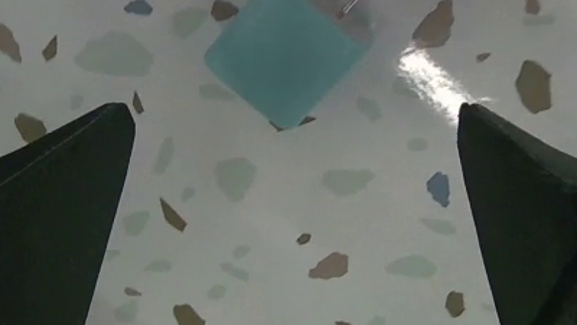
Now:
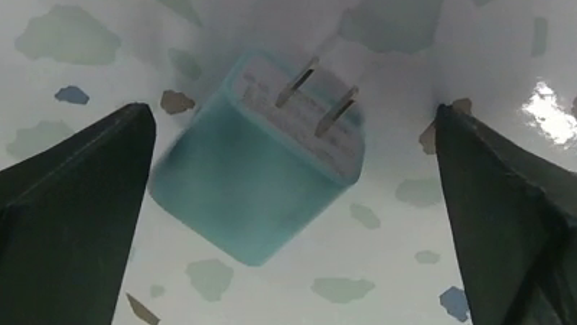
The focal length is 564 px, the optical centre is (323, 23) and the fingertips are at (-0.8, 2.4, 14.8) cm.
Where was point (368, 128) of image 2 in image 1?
[374, 27]
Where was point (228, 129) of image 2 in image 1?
[274, 3]
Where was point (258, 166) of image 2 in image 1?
[296, 34]
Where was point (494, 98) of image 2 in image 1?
out of view
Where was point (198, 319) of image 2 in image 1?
[220, 221]
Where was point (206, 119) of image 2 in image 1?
[255, 2]
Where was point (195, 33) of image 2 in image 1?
out of view
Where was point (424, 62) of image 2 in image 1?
out of view
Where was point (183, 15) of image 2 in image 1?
out of view
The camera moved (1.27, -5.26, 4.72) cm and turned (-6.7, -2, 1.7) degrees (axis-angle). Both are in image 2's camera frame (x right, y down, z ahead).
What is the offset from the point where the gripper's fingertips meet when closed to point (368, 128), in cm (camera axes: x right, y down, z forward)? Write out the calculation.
In image 1: (374, 27)
Lens distortion: small
With the camera's turn undone = (374, 27) rotated by (6.7, 2, -1.7) degrees = (393, -41)
Parallax in y = -41 - 128 = -169 px
Pixels from centre = -41 - 23 = -64 px
Depth = (focal length * move down - pixels from centre * move ahead) / parallax = (564 * (-5.26) - (-64) * 4.72) / (-169) = (-2966.64 - (-302.08)) / (-169) = -2664.56 / (-169) = 15.8 cm
Right of the camera = (x - centre x) * depth / focal length = (368 - 323) * 15.8 / 564 = 1.3 cm
Down from the camera = (y - centre y) * depth / focal length = (128 - 23) * 15.8 / 564 = 2.9 cm
From the fingertips = (right, down, depth) - fingertips = (1.3, 2.9, 15.8) - (-0.8, 2.4, 14.8) = (2.1, 0.5, 1.0) cm
Between the fingers? maybe
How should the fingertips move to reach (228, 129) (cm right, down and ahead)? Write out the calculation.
In image 1: (274, 3)
Lens distortion: small
With the camera's turn undone = (274, 3) rotated by (6.7, 2, -1.7) degrees = (292, -62)
Parallax in y = -62 - 129 = -191 px
Pixels from centre = -62 - 23 = -85 px
Depth = (focal length * move down - pixels from centre * move ahead) / parallax = (564 * (-5.26) - (-85) * 4.72) / (-191) = (-2966.64 - (-401.2)) / (-191) = -2565.44 / (-191) = 13.4 cm
Right of the camera = (x - centre x) * depth / focal length = (228 - 323) * 13.4 / 564 = -2.3 cm
Down from the camera = (y - centre y) * depth / focal length = (129 - 23) * 13.4 / 564 = 2.5 cm
From the fingertips = (right, down, depth) - fingertips = (-2.3, 2.5, 13.4) - (-0.8, 2.4, 14.8) = (-1.5, 0.1, -1.4) cm
Between the fingers? yes
